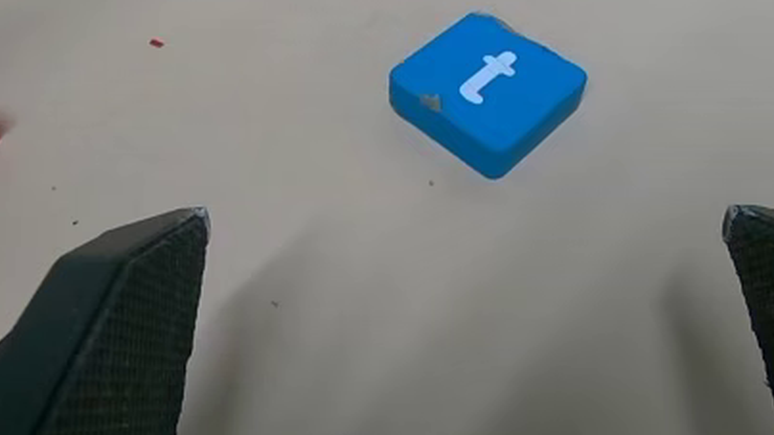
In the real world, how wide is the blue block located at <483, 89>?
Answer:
Approximately 1.2 inches.
